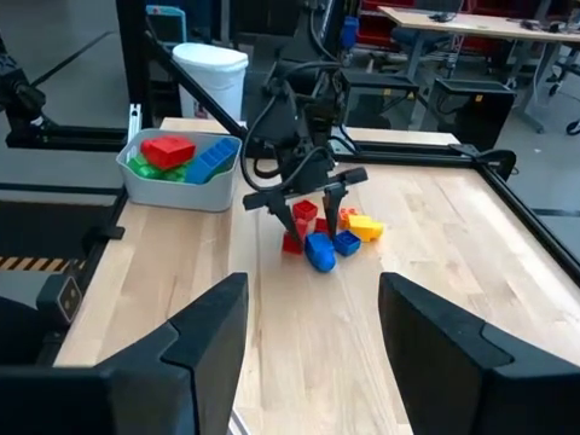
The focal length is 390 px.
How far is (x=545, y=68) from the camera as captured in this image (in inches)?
137.86

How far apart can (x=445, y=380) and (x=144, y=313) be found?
1.558ft

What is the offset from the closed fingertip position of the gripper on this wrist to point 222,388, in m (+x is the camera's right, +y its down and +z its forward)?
(-0.020, 0.015, -0.032)

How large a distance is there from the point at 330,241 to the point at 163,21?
242.4 cm

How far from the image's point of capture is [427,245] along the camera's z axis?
0.650 m

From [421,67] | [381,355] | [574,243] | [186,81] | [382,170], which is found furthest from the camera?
[421,67]

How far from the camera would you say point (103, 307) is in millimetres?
488

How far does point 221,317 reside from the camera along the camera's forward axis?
77 millimetres

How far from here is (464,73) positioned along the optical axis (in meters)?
3.804

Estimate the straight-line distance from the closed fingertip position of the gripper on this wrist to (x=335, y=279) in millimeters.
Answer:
469

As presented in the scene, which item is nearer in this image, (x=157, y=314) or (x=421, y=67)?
(x=157, y=314)

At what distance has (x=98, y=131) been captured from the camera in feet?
2.697

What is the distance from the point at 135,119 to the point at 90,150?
15.3 cm

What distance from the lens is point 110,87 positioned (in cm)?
326.2

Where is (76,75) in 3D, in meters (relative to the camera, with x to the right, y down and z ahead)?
(-1.920, -1.276, 3.434)

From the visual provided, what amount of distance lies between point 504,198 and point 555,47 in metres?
3.512

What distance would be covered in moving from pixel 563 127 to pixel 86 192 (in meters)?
3.840

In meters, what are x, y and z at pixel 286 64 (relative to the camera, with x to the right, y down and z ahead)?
(-0.005, -0.206, 0.530)

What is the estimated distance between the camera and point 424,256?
2.057 feet

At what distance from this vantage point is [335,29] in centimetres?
57.0

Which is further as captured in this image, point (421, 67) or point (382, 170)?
point (421, 67)

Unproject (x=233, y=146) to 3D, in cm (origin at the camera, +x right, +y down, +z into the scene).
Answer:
(-9.9, -12.4, 68.7)

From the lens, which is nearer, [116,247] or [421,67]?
[116,247]

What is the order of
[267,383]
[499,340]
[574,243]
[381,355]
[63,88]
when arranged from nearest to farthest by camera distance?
1. [499,340]
2. [267,383]
3. [381,355]
4. [574,243]
5. [63,88]

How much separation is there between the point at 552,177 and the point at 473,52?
6.435 feet

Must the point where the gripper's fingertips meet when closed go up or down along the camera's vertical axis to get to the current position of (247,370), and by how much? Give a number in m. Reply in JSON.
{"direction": "down", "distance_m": 0.154}

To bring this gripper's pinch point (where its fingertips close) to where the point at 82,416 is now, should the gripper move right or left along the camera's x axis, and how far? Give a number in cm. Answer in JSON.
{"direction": "left", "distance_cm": 2.7}
